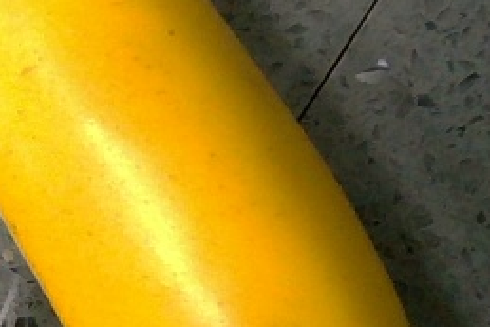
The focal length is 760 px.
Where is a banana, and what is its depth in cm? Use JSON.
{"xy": [204, 261], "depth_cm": 8.4}
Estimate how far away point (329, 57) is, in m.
0.127
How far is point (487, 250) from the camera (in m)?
0.123
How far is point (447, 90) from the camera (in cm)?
12.7
